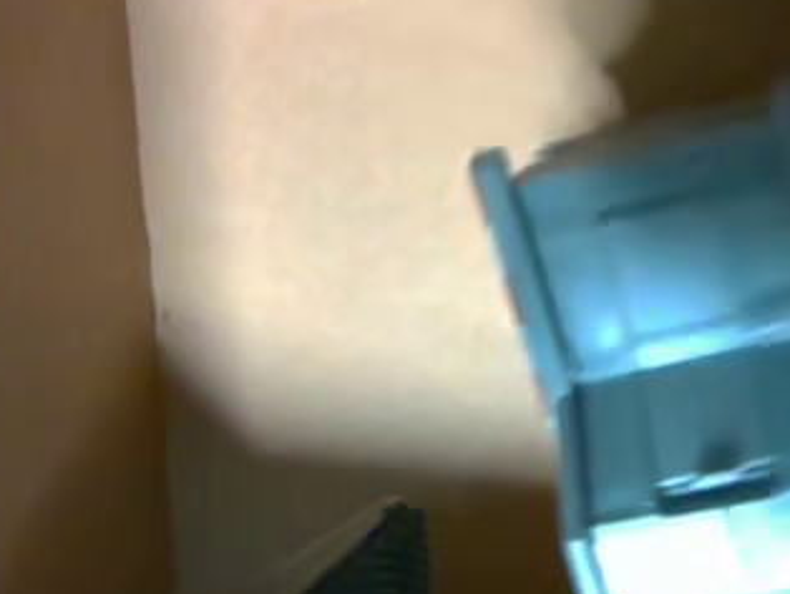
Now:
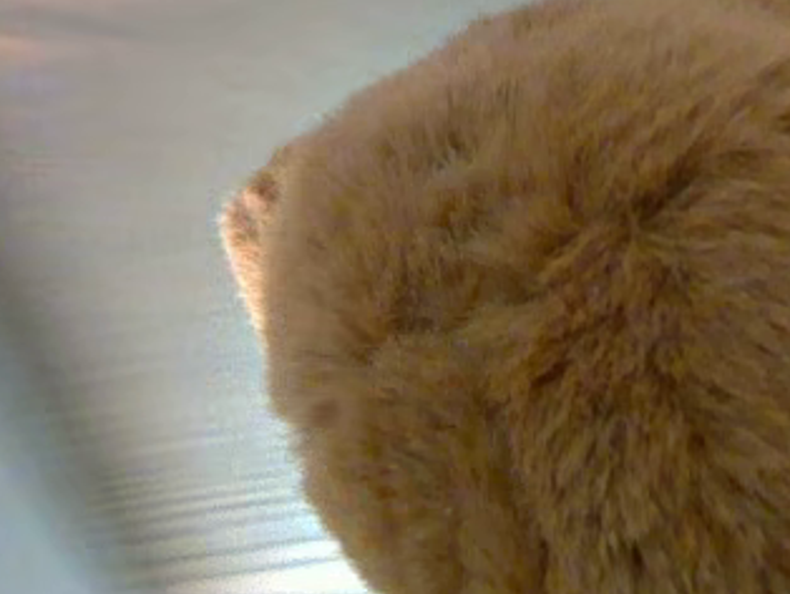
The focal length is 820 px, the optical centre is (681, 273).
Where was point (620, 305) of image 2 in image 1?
moved
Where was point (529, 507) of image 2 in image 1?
moved
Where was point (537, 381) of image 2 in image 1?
moved
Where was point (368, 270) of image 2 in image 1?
out of view
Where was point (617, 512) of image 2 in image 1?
moved
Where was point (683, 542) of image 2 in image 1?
moved
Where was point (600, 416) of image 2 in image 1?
moved
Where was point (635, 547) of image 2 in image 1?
moved
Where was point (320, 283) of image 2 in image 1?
out of view
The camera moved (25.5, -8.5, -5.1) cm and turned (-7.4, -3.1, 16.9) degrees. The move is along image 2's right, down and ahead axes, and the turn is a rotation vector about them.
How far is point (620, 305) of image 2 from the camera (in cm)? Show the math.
In image 1: it moved, so can't triangulate
Depth by eye ≈ 6.7 cm
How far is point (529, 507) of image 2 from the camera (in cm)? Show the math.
In image 1: it moved, so can't triangulate
Depth by eye ≈ 6.4 cm
